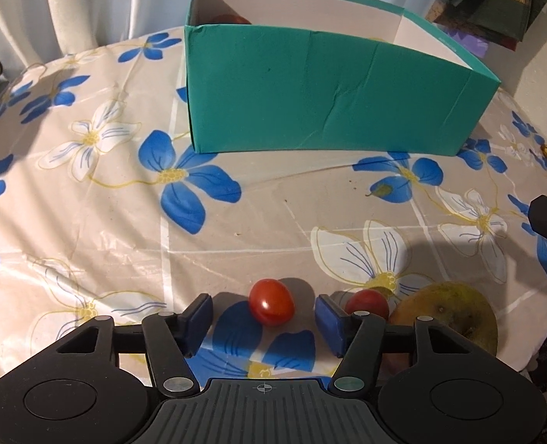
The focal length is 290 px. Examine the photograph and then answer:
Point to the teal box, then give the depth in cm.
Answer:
[324,99], 19.9 cm

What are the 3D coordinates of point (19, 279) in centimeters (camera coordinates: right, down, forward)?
(-18.3, 4.0, 14.6)

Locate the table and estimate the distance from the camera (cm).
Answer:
(69, 215), 18.0 cm

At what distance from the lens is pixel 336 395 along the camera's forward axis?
0.193 ft

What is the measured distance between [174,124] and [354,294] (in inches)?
8.22

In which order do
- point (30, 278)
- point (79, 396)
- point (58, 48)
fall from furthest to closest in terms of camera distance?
point (58, 48) → point (30, 278) → point (79, 396)

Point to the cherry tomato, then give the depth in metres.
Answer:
(271, 302), 0.148 metres

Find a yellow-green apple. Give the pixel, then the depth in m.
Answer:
[452,316], 0.117 m

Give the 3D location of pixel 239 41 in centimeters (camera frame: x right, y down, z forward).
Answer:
(-1.9, -11.0, 15.1)

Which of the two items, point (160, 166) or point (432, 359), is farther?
point (160, 166)

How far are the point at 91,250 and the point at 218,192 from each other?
10.1 centimetres

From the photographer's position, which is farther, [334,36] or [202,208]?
[202,208]

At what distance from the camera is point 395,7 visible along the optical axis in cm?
29.6

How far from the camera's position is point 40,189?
18.9cm

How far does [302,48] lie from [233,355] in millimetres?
190

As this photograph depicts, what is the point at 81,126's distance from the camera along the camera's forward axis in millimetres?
235

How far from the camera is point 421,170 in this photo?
10.00 inches

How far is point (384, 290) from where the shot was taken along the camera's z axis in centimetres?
18.1

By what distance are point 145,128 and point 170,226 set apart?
115 millimetres

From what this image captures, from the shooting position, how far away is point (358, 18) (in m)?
0.312

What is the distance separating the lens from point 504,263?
206 mm
